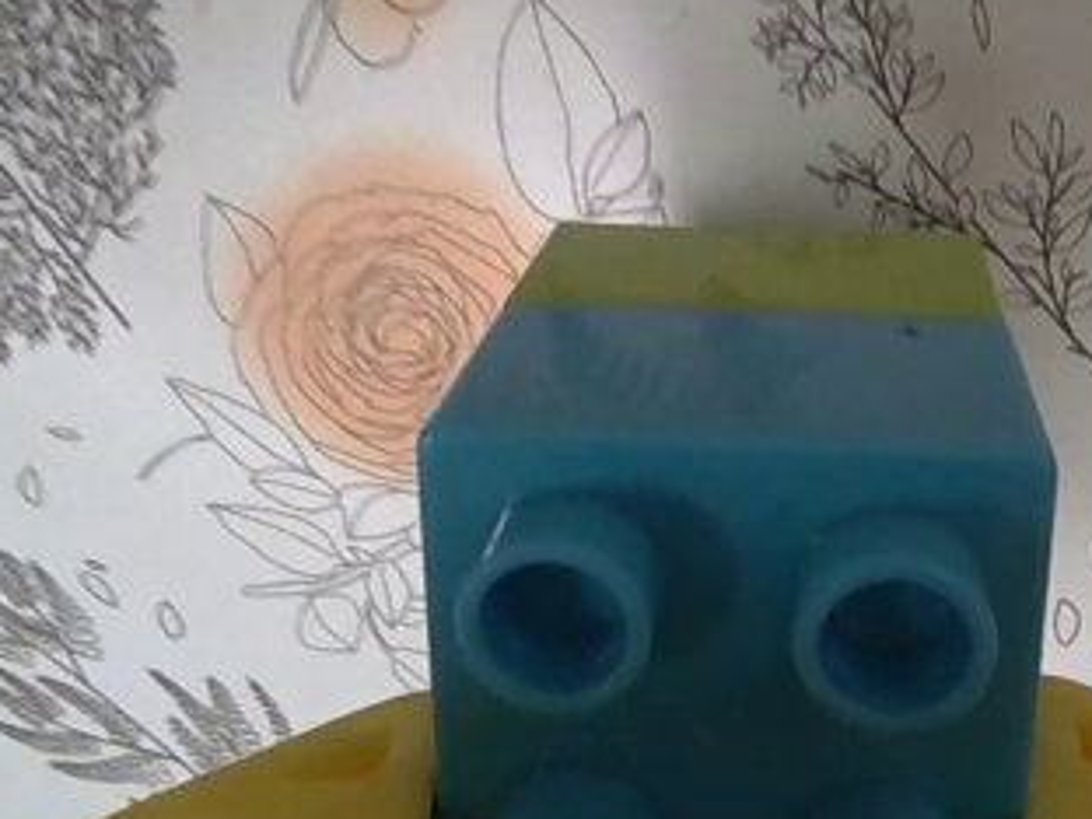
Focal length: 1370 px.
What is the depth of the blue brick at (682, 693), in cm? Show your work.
Actual size ≈ 3.1 cm
Opposite edges: (435, 693), (1034, 693)
Size in pixels = 1034 - 435 = 599 px
Depth = focal length * actual size / size in pixels = 1370 * 3.1 / 599 = 7.1 cm
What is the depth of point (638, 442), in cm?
6.8
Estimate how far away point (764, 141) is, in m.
0.152
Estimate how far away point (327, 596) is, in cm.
17.6
